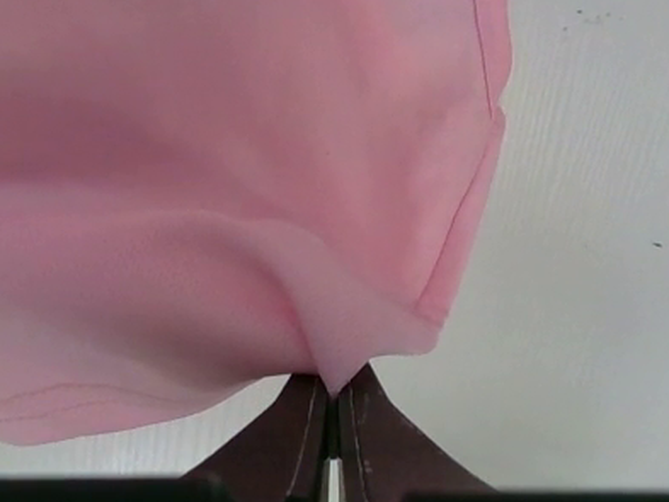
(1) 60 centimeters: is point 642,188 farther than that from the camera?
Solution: No
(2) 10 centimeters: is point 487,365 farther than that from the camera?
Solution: Yes
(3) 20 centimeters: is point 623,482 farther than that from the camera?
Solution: Yes
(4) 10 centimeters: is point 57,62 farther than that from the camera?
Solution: Yes
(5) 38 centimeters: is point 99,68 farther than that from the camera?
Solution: No
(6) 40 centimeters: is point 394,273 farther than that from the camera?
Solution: No
